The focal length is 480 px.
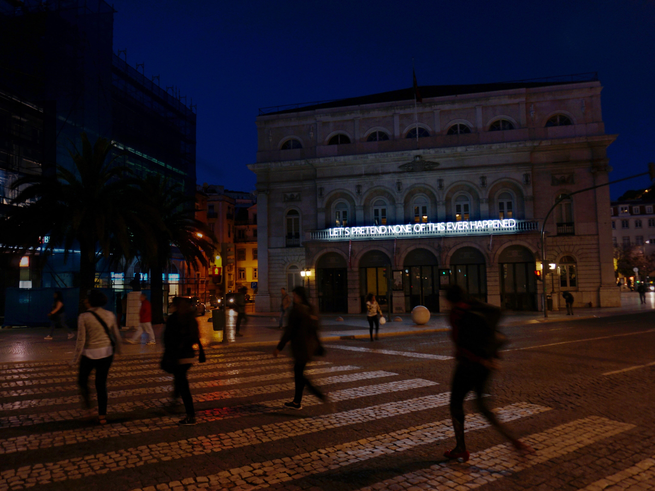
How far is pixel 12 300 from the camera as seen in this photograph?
24.1m

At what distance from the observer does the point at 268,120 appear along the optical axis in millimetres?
39919

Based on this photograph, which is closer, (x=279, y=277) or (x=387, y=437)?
(x=387, y=437)

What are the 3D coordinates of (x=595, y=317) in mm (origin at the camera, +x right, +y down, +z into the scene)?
(15151, 4093, 27494)

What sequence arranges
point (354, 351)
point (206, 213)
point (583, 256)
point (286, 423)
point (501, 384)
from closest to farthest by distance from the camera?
1. point (286, 423)
2. point (501, 384)
3. point (354, 351)
4. point (583, 256)
5. point (206, 213)

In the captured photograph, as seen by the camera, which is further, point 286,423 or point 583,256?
point 583,256

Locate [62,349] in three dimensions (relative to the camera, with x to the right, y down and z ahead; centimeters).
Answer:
(-842, 332, 1537)

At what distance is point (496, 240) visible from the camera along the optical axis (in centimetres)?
3357

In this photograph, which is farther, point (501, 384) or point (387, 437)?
point (501, 384)

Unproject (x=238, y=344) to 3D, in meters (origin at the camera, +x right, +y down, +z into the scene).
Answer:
(-3.11, 3.43, 16.83)

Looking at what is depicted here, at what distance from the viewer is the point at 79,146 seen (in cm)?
3328

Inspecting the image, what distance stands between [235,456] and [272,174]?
3469 centimetres

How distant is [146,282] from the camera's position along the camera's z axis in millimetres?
37293

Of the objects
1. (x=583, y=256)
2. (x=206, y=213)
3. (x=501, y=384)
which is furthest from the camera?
(x=206, y=213)

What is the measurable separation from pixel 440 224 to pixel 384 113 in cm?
1022

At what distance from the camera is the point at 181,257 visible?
45980mm

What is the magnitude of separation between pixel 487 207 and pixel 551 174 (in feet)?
16.7

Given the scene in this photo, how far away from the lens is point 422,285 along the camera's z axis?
35.2m

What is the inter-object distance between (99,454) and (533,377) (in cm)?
817

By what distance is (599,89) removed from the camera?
34727 millimetres

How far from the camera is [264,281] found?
38.3 meters

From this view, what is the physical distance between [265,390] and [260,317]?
24.6 meters

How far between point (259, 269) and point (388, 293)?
15.9 metres
